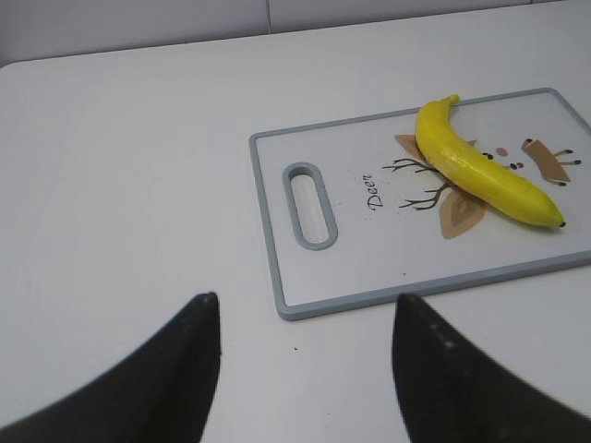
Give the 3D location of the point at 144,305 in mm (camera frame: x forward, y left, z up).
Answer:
(390, 132, -84)

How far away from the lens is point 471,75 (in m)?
0.574

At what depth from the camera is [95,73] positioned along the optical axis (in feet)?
2.011

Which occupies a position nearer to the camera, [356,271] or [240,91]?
[356,271]

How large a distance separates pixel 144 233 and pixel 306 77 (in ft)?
0.952

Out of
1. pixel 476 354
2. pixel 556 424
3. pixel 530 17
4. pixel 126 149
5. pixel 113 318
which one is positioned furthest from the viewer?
pixel 530 17

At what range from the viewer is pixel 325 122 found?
0.520 metres

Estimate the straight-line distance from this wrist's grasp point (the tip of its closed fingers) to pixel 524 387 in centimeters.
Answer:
5.6

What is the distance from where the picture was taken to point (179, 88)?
1.916 ft

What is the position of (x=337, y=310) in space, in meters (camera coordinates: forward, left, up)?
(0.377, -0.032, -0.086)

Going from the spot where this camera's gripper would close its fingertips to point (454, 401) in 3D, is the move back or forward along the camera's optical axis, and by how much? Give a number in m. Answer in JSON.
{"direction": "back", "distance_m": 0.042}

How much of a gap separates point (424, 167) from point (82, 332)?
0.353 metres

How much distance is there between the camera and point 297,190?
46.4cm

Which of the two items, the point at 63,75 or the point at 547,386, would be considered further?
the point at 63,75

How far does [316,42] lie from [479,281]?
0.407m

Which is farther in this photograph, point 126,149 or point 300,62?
point 300,62

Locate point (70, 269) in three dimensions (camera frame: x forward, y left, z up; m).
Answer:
(0.416, 0.208, -0.056)

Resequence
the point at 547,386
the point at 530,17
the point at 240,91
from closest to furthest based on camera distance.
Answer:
1. the point at 547,386
2. the point at 240,91
3. the point at 530,17

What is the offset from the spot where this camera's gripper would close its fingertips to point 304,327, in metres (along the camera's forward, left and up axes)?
(0.253, -0.002, -0.066)

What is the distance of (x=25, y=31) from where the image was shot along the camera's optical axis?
2.002ft

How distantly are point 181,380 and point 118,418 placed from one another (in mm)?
22

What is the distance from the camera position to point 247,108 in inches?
21.74

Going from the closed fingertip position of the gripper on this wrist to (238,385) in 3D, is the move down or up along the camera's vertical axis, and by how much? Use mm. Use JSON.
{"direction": "down", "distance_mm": 102}

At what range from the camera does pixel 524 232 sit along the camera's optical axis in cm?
41.5

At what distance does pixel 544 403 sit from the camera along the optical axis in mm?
72

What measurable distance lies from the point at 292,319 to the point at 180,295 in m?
0.101

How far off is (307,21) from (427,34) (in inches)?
6.68
